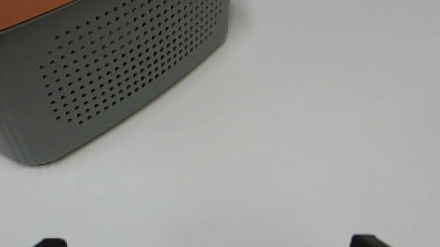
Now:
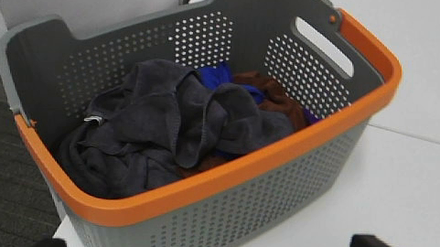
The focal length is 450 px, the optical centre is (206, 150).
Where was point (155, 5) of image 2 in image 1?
out of view
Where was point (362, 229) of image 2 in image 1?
[263, 64]
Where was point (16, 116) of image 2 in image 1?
out of view
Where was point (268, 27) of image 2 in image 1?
out of view
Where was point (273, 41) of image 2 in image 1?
out of view
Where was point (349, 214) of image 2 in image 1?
[248, 56]
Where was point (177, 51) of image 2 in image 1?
out of view
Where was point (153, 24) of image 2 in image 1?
out of view
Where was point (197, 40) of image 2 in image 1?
out of view
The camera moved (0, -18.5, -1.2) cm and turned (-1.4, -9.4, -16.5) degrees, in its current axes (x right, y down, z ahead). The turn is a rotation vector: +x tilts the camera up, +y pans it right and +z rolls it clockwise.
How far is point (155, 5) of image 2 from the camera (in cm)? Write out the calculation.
In image 1: out of view, so can't triangulate
Estimated depth ≈ 78.1 cm
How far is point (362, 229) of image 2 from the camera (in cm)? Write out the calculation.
In image 1: (263, 64)
Lens distortion: small
Without the rotation = (263, 64) rotated by (1.4, 9.4, 16.5) degrees = (365, 81)
Parallax in y = 81 − 229 = -148 px
Pixels from centre = 81 − 150 = -69 px
Depth = (focal length × move down − pixels from centre × move ahead) / parallax = (450 × (-18.5) − (-69) × (-1.2)) / (-148) = (-8325 − 82.8) / (-148) = -8407.8 / (-148) = 56.8 cm
